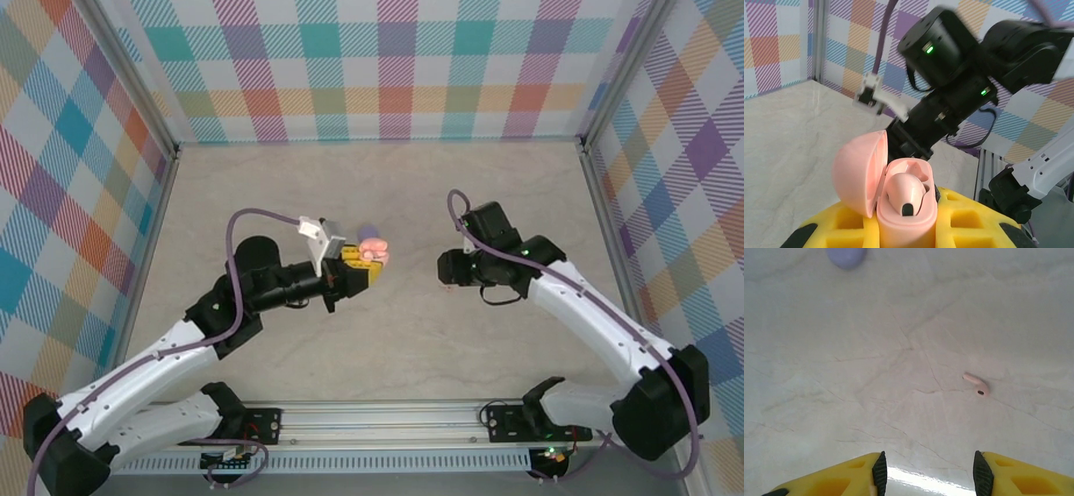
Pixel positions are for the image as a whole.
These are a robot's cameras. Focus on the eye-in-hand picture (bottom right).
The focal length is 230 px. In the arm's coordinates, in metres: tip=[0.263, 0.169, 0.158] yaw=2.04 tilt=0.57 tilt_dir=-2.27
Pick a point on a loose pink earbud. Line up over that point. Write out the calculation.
Loose pink earbud: pixel (976, 384)
Spot straight below the gripper: (963, 420)
Error right in the image: about 0.015 m
Error up in the image: about 0.037 m
Image right, in the arm's axes = (cos(yaw), sin(yaw)) = (cos(2.04), sin(2.04)) = (-0.452, 0.892)
Image up, in the arm's axes = (-sin(yaw), cos(yaw)) = (-0.892, -0.452)
Move = error right * image right + error up * image up = 0.015 * (-0.452, 0.892) + 0.037 * (-0.892, -0.452) = (-0.040, -0.003) m
Goal = tip + move = (0.263, 0.169) + (-0.040, -0.003) = (0.223, 0.166) m
Length of the move = sqrt((-0.040)^2 + (-0.003)^2) = 0.040 m
Lined up to begin with (within 0.02 m)? 0.040 >= 0.02, so no
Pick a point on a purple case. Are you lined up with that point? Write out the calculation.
Purple case: pixel (846, 250)
Spot straight below the gripper: (963, 420)
Error right in the image: about -0.131 m
Error up in the image: about 0.199 m
Image right, in the arm's axes = (cos(yaw), sin(yaw)) = (cos(2.04), sin(2.04)) = (-0.452, 0.892)
Image up, in the arm's axes = (-sin(yaw), cos(yaw)) = (-0.892, -0.452)
Move = error right * image right + error up * image up = -0.131 * (-0.452, 0.892) + 0.199 * (-0.892, -0.452) = (-0.118, -0.207) m
Goal = tip + move = (0.263, 0.169) + (-0.118, -0.207) = (0.145, -0.038) m
Length of the move = sqrt((-0.118)^2 + (-0.207)^2) = 0.238 m
Lined up (within 0.02 m)? 0.238 >= 0.02, so no
